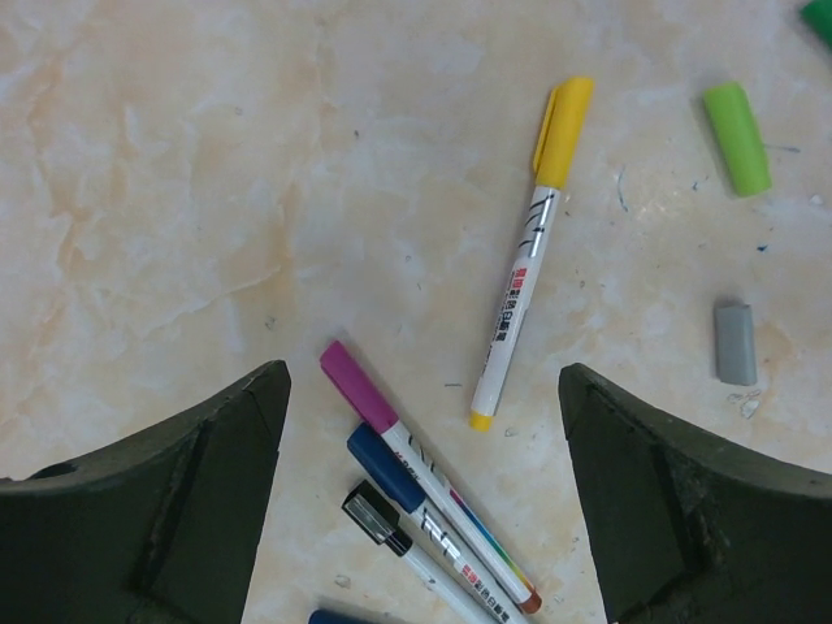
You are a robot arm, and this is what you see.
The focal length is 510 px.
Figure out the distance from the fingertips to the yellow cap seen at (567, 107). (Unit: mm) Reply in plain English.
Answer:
116 millimetres.
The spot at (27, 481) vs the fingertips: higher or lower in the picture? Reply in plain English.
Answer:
The spot at (27, 481) is lower in the picture.
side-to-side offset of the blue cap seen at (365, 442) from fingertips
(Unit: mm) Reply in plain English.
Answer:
Roughly 25 millimetres to the left.
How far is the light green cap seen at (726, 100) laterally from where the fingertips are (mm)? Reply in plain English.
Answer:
Estimate: 108 millimetres to the right.
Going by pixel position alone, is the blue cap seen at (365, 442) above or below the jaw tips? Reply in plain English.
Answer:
In the picture, the blue cap seen at (365, 442) is below the jaw tips.
